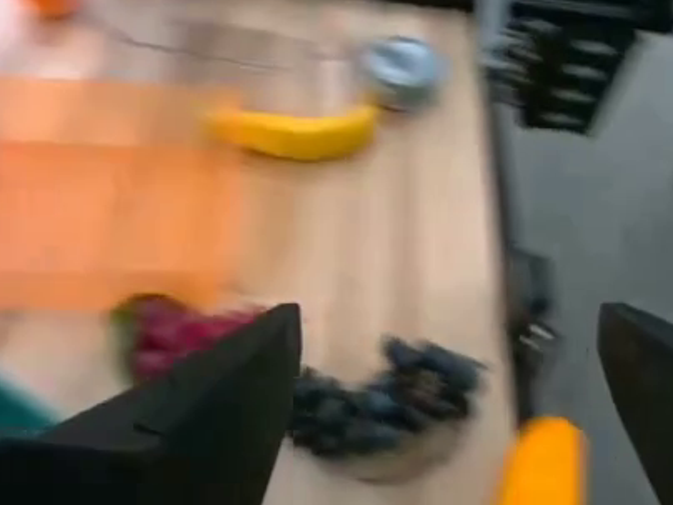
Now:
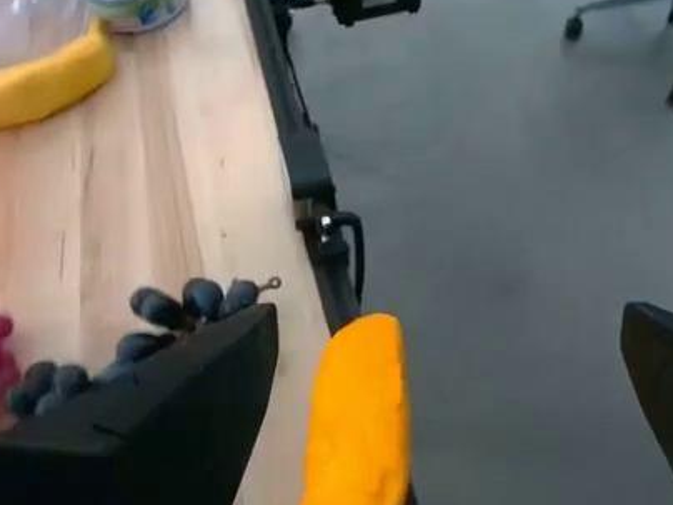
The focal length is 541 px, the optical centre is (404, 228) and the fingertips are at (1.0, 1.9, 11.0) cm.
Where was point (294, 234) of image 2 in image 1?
[498, 326]
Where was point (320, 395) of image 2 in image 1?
[519, 475]
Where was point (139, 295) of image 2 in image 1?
[389, 342]
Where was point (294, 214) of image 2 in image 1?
[503, 311]
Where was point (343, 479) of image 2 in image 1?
out of view
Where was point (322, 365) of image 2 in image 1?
[523, 449]
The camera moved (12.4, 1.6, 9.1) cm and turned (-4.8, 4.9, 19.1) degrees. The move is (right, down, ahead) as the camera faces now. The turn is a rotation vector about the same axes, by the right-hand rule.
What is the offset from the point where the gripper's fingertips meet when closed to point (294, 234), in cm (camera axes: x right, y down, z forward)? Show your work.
In image 1: (498, 326)
Lens distortion: small
Without the rotation = (498, 326) rotated by (4.8, -4.9, -19.1) degrees = (470, 252)
Disparity in x = 470 − 294 = 176 px
Pixels from centre = 470 − 404 = 66 px
Depth = (focal length × move right − pixels from centre × move ahead) / disparity = (541 × 12.4 − 66 × 9.1) / 176 = (6708.4 − 600.6) / 176 = 6107.8 / 176 = 34.7 cm
Right of the camera = (x − centre x) × depth / focal length = (294 − 404) × 34.7 / 541 = -7.1 cm
Down from the camera = (y − centre y) × depth / focal length = (234 − 228) × 34.7 / 541 = 0.4 cm
From the fingertips = (right, down, depth) − fingertips = (-7.1, 0.4, 34.7) − (1.0, 1.9, 11.0) = (-8.1, -1.5, 23.7) cm
Between the fingers? no
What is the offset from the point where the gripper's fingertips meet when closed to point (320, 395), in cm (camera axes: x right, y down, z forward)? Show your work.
In image 1: (519, 475)
Lens distortion: small
Without the rotation = (519, 475) rotated by (4.8, -4.9, -19.1) degrees = (533, 378)
Disparity in x = 533 − 320 = 213 px
Pixels from centre = 533 − 404 = 129 px
Depth = (focal length × move right − pixels from centre × move ahead) / disparity = (541 × 12.4 − 129 × 9.1) / 213 = (6708.4 − 1173.9) / 213 = 5534.5 / 213 = 26.0 cm
Right of the camera = (x − centre x) × depth / focal length = (320 − 404) × 26.0 / 541 = -4.0 cm
Down from the camera = (y − centre y) × depth / focal length = (395 − 228) × 26.0 / 541 = 8.0 cm
From the fingertips = (right, down, depth) − fingertips = (-4.0, 8.0, 26.0) − (1.0, 1.9, 11.0) = (-5.0, 6.1, 15.0) cm
Between the fingers? no
